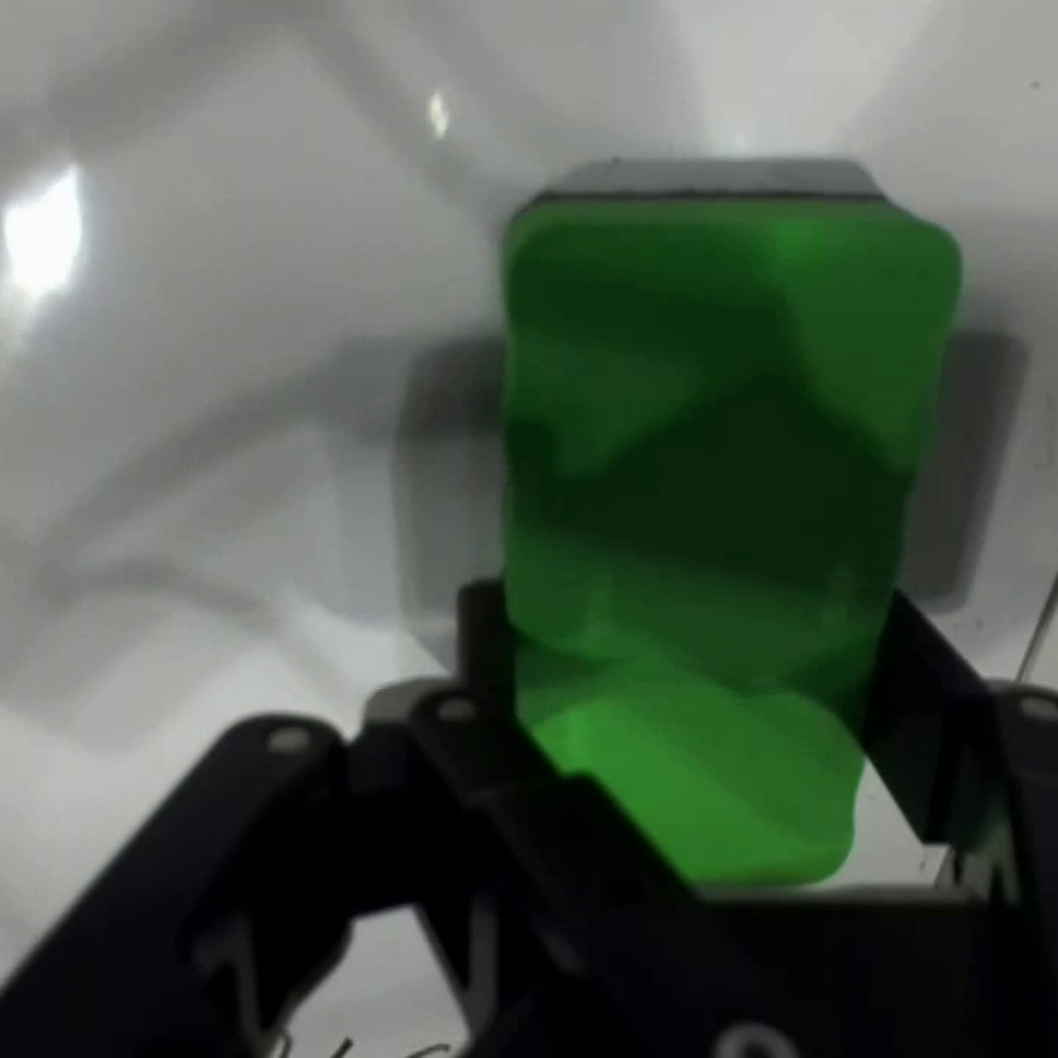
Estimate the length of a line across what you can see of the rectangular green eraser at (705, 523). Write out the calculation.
Real span ≈ 5.3 cm
Edges: (506, 522), (904, 525)
Span in the image = √((904 − 506)² + (525 − 522)²) = 398 px
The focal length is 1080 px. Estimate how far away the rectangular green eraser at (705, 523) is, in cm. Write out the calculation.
Depth = focal length × real span / span in the image = 1080 × 5.3 / 398 = 14.4 cm
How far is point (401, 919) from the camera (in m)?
0.202
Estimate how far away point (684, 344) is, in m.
0.133
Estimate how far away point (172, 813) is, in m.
0.105
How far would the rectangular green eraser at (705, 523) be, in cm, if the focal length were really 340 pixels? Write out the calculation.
Depth = focal length × real span / span in the image = 340 × 5.3 / 398 = 4.5 cm
